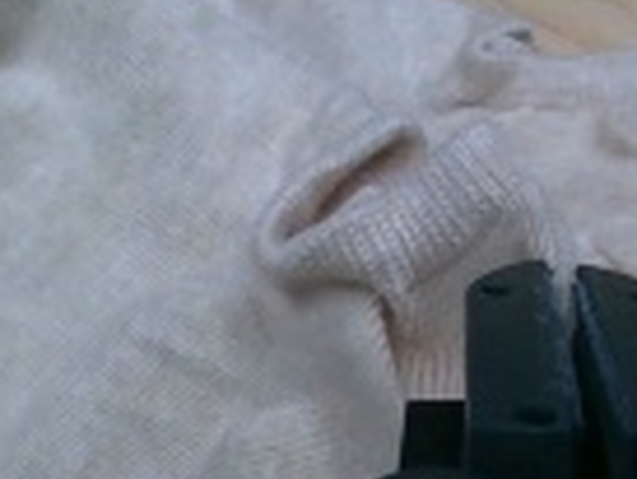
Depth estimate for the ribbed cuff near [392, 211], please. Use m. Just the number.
0.113
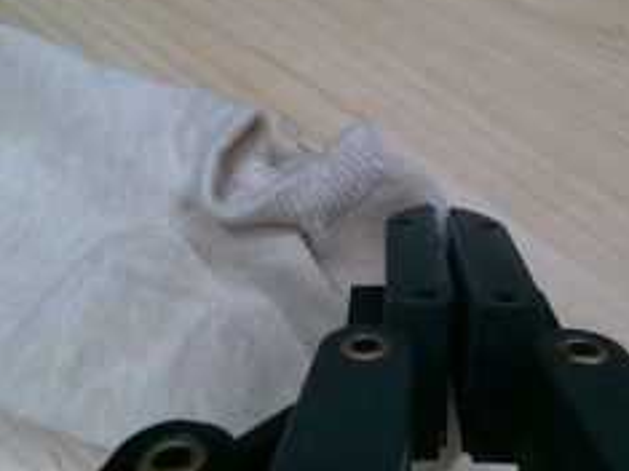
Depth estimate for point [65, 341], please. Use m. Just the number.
0.109
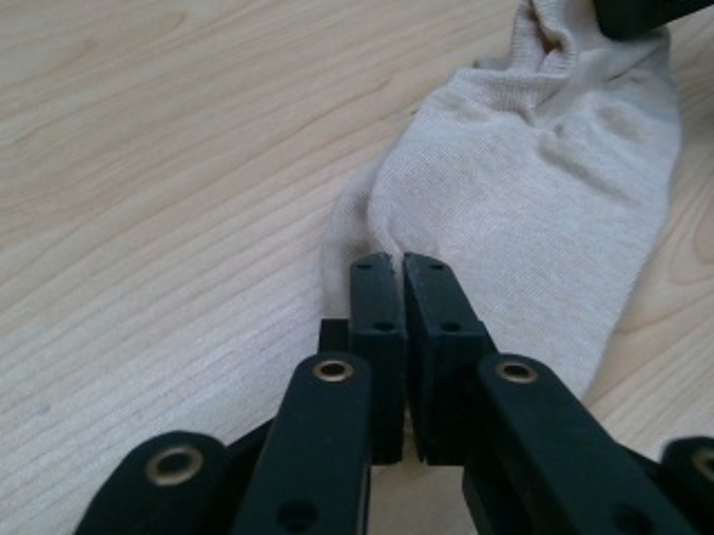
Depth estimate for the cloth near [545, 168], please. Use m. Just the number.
0.170
